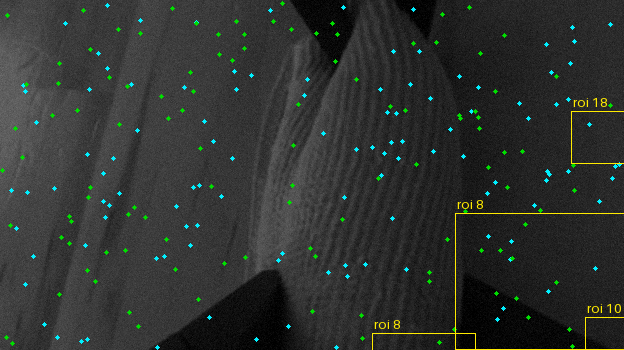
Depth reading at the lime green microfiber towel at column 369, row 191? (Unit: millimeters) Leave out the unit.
90
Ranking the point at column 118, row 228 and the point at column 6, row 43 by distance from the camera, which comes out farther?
point at column 6, row 43
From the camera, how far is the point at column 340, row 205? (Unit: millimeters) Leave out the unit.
90
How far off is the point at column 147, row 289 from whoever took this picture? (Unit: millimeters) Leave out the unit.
129
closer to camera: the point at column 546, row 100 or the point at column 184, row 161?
point at column 546, row 100
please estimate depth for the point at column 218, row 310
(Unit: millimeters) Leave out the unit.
81
